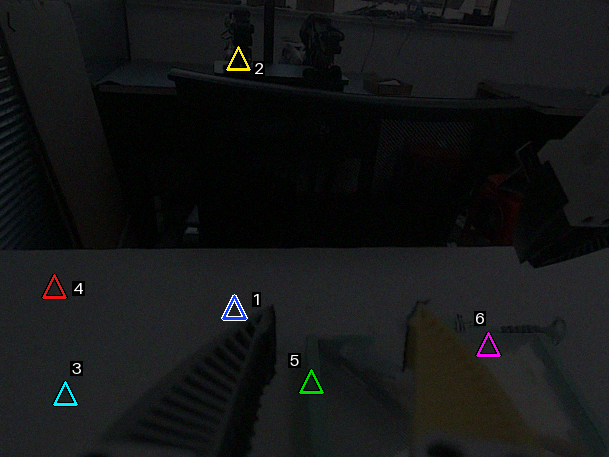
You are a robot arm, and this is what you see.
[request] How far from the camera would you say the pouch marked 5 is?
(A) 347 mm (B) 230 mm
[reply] (A) 347 mm
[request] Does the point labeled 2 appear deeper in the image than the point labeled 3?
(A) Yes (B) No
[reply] (A) Yes
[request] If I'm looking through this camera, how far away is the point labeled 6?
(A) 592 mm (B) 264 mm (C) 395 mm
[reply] (C) 395 mm
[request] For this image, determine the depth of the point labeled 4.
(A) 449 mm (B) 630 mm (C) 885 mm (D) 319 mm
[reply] (A) 449 mm
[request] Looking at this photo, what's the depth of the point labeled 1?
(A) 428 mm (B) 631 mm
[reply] (A) 428 mm
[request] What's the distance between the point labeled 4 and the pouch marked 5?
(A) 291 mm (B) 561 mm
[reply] (A) 291 mm
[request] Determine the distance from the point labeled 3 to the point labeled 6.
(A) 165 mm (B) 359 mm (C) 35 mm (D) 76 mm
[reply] (B) 359 mm
